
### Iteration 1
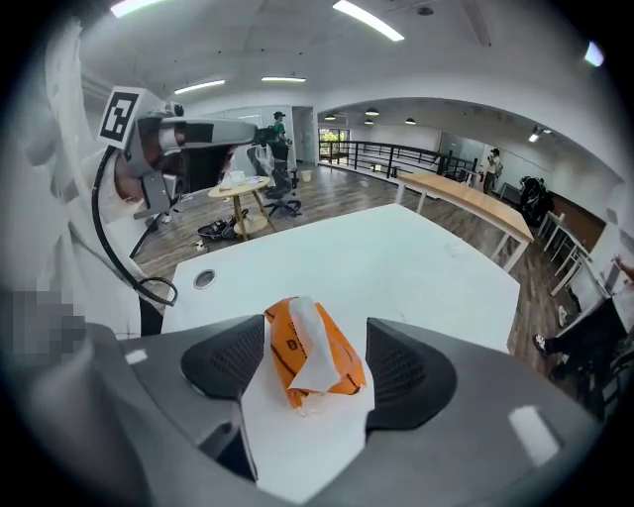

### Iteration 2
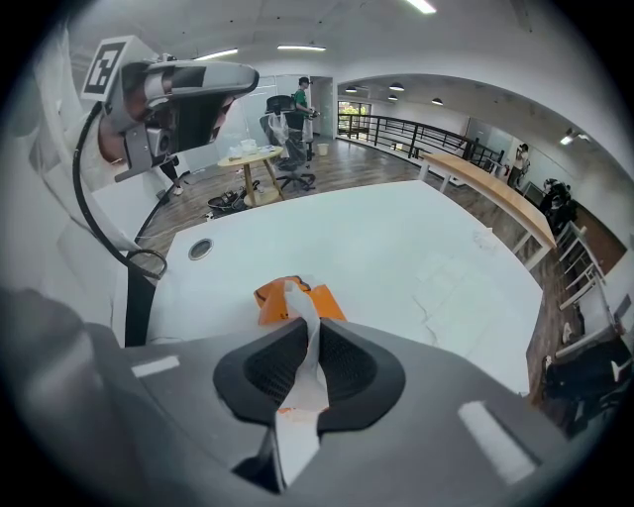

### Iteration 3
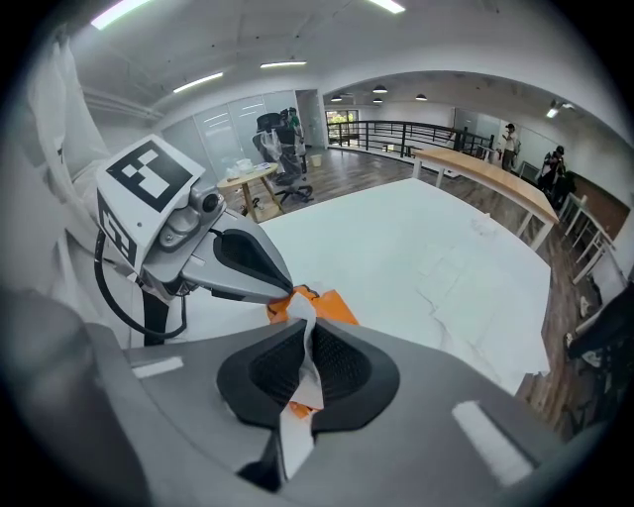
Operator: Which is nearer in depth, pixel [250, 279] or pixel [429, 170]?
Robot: pixel [250, 279]
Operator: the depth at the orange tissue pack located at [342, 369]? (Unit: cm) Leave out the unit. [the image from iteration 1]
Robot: 12.7
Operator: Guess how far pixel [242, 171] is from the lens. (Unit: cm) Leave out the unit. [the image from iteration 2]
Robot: 260.1
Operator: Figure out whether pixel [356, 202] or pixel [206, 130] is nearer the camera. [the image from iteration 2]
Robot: pixel [206, 130]
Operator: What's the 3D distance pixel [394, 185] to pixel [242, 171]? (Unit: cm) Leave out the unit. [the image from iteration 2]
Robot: 305.7
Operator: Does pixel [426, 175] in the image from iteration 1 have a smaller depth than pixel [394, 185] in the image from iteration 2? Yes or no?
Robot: No
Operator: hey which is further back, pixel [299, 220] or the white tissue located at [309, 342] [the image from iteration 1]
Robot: pixel [299, 220]
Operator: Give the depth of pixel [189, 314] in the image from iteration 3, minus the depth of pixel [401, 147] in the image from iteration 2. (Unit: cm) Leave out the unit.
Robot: -282.0
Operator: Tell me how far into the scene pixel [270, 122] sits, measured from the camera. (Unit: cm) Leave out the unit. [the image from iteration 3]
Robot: 121.5
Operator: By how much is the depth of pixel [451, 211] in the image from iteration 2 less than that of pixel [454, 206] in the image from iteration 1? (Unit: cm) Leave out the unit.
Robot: 191.8
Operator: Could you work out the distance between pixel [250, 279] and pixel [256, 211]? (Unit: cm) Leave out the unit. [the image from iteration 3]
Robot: 151.4
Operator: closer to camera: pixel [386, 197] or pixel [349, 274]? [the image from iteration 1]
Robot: pixel [349, 274]
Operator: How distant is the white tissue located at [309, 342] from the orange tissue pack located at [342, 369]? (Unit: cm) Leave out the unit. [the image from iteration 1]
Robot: 4.5
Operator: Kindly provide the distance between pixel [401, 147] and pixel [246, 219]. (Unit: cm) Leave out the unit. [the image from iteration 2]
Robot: 431.5
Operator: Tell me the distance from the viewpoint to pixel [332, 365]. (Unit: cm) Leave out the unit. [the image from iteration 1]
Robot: 12.5
